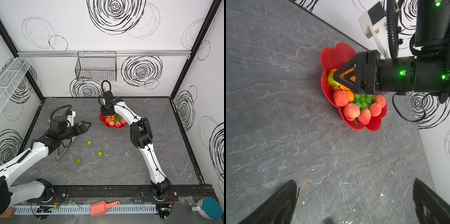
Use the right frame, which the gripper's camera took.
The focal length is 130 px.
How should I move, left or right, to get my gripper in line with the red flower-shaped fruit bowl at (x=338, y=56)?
Confirmed: left.
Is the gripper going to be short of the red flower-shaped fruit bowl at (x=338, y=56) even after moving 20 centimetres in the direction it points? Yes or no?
yes
